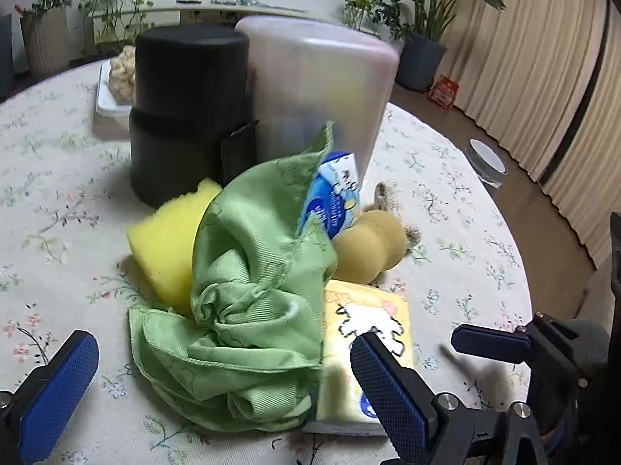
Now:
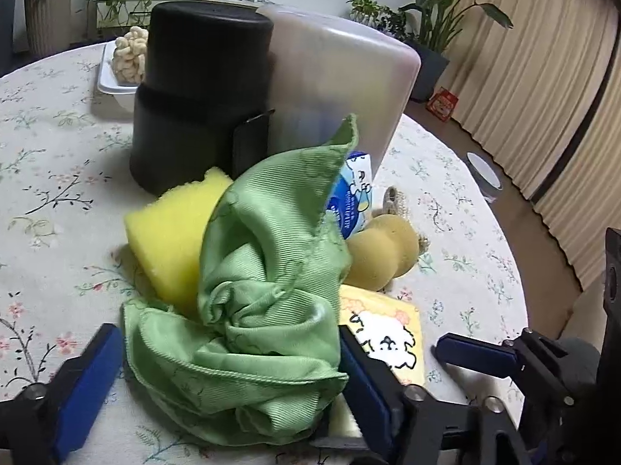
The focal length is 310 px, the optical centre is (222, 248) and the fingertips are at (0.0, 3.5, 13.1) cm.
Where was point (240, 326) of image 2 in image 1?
[225, 323]
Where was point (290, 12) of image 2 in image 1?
[267, 25]
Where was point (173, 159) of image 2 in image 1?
[168, 173]
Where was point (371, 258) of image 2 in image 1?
[357, 253]
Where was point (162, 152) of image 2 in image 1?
[157, 168]
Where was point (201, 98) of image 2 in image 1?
[187, 117]
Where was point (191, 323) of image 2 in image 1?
[188, 322]
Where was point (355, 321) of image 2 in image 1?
[341, 313]
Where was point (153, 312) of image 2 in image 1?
[155, 313]
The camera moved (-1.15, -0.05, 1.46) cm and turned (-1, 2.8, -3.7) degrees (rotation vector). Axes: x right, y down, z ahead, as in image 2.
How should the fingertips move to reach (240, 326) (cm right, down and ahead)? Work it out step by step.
Match in image 1: (225, 323)
Lens distortion: small
Corrected for the turn = (225, 323) rotated by (1, -2.8, 3.7) degrees = (205, 317)
Parallax in x = 205 - 240 = -35 px
Pixels from centre = 205 - 222 = -17 px
Depth = (focal length * move right - pixels from centre * move ahead) / parallax = (310 * (-1.15) - (-17) * 1.46) / (-35) = (-356.5 - (-24.82)) / (-35) = -331.68 / (-35) = 9.5 cm
Right of the camera = (x - centre x) * depth / focal length = (240 - 222) * 9.5 / 310 = 0.6 cm
Down from the camera = (y - centre y) * depth / focal length = (326 - 248) * 9.5 / 310 = 2.4 cm
From the fingertips = (right, down, depth) - fingertips = (0.6, 2.4, 9.5) - (0.0, 3.5, 13.1) = (0.6, -1.1, -3.6) cm
Would closing now pinch that exact spot? no
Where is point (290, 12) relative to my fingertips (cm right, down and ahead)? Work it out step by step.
Match in image 1: (267, 25)
Lens distortion: too large to triangulate
Estimated depth ~ 14.7 cm
Right of the camera ~ 4.2 cm
Down from the camera ~ -14.6 cm
From the fingertips = (right, down, depth) - fingertips = (4.2, -14.6, 14.7) - (0.0, 3.5, 13.1) = (4.2, -18.1, 1.6) cm
Would closing now pinch that exact spot? no
